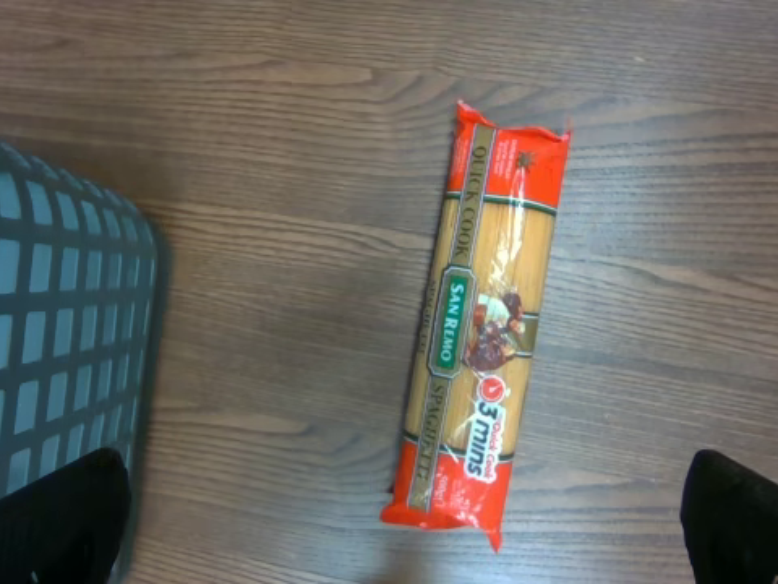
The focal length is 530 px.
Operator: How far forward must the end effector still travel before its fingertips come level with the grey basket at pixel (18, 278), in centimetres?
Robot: 15.5
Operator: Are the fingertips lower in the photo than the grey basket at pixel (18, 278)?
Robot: yes
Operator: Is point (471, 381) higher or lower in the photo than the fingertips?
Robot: higher
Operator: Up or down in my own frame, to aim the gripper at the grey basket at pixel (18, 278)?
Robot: down
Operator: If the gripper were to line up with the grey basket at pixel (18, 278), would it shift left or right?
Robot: left
